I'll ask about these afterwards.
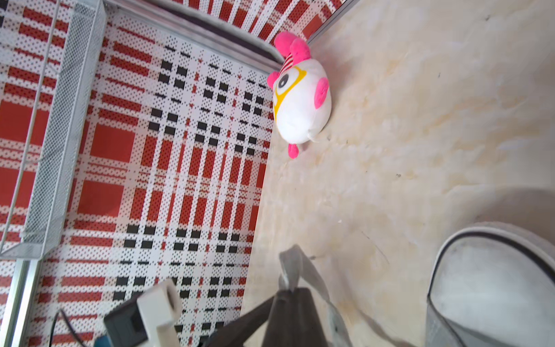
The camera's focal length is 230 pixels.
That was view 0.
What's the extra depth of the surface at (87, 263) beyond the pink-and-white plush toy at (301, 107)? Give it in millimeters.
179
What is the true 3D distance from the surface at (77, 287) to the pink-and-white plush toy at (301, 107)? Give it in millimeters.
574
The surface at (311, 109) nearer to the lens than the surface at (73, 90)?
yes
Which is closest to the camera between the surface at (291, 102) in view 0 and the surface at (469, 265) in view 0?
surface at (469, 265) in view 0
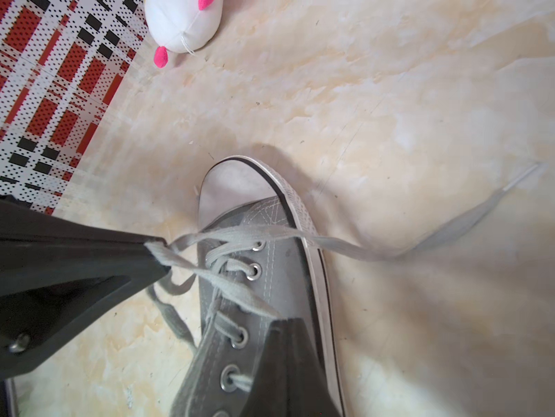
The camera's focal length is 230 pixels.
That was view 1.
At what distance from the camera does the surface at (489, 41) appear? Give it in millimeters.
144
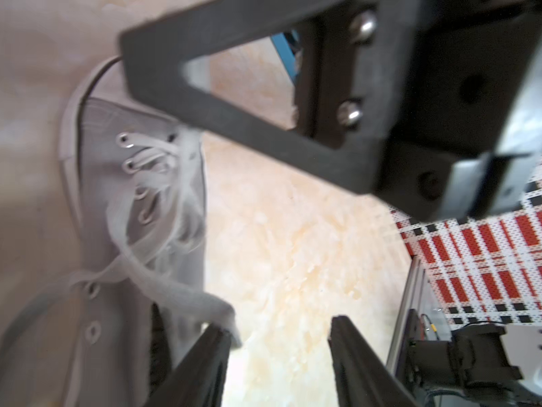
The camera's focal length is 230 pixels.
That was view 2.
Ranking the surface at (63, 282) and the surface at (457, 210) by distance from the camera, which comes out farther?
surface at (63, 282)
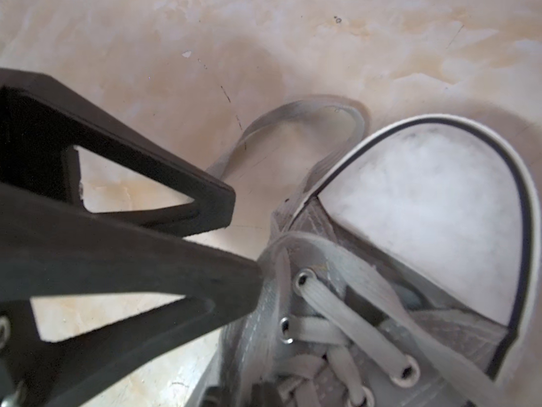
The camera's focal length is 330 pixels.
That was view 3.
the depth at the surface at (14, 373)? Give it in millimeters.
65
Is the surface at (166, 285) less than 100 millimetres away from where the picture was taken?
yes
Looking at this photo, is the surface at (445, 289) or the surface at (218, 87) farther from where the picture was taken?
surface at (218, 87)
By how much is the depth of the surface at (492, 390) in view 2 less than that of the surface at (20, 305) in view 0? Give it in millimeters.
161
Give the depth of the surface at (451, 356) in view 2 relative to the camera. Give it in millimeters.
335
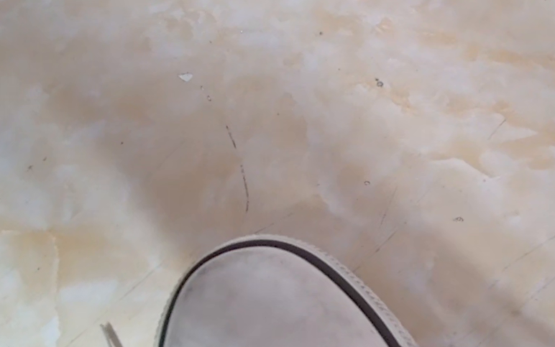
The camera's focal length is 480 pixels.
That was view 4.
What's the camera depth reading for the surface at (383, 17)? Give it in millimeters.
253
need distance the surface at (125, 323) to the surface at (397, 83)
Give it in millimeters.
153
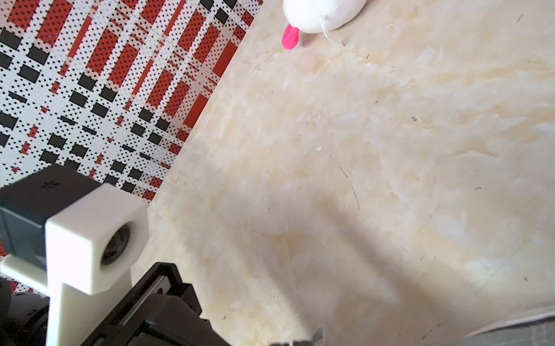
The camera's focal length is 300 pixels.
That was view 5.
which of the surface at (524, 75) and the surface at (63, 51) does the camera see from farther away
surface at (63, 51)
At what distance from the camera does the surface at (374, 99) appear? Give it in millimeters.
289
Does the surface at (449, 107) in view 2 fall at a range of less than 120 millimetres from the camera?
yes
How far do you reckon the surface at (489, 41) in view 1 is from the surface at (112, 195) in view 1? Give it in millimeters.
447
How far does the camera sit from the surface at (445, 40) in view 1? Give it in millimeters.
159
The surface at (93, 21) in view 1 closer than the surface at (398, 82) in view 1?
no
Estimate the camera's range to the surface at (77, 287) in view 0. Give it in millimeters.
500
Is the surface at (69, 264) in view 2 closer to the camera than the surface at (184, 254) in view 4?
yes
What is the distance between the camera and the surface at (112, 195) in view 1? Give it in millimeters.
357
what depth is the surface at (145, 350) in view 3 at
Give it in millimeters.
86
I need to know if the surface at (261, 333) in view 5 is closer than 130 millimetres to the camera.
no
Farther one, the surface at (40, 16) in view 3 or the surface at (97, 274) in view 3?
surface at (40, 16) in view 3
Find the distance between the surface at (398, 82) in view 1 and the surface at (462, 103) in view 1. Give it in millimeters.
45
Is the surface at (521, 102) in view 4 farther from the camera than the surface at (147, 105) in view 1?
no
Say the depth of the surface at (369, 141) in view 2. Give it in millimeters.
70
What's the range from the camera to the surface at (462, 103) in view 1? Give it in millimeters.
142
